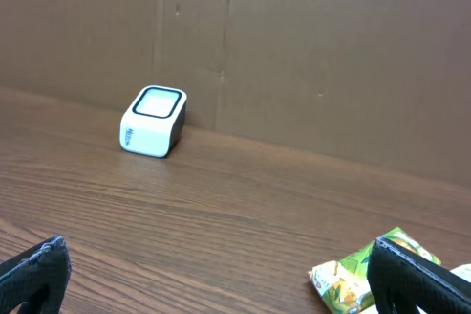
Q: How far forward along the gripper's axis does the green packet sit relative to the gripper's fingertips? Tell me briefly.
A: About 5.1 inches, forward only.
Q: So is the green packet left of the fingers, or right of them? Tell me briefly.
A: My answer: right.
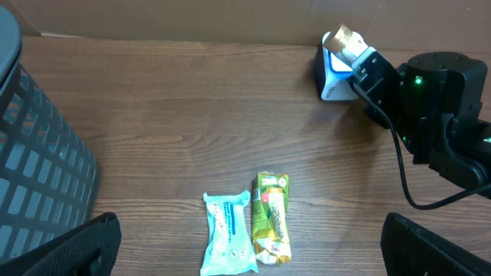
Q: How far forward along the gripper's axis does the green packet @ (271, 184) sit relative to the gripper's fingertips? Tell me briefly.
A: About 10.0 inches, forward only.
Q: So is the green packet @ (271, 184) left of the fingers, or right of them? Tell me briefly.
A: My answer: right.
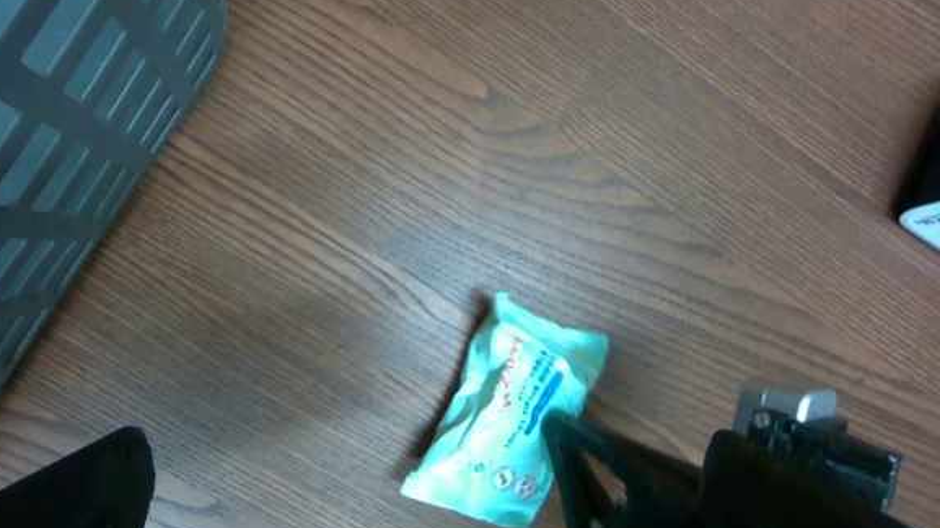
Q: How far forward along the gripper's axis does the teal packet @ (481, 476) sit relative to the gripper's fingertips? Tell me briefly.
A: About 5.2 inches, forward only.
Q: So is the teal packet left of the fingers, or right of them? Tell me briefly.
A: My answer: right.
